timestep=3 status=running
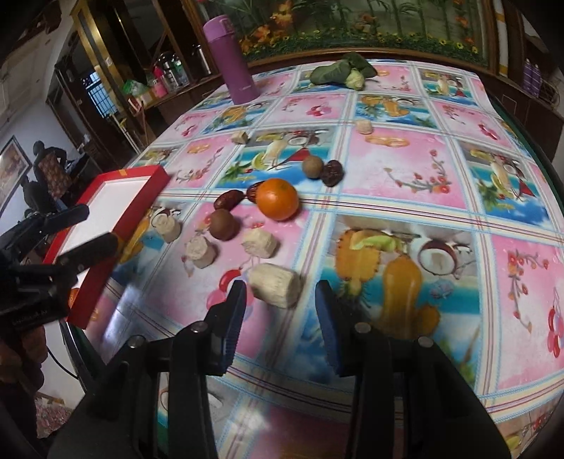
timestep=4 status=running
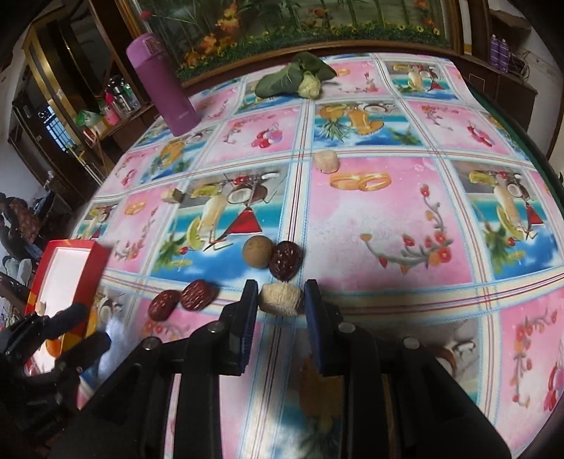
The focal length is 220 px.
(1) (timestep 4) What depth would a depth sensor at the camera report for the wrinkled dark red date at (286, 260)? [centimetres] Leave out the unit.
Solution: 13.6
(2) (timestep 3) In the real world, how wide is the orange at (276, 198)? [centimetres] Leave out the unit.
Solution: 3.6
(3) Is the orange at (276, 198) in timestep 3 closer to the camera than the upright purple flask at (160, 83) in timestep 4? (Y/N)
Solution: Y.
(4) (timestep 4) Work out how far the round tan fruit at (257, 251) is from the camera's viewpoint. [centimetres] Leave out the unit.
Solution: 14.2
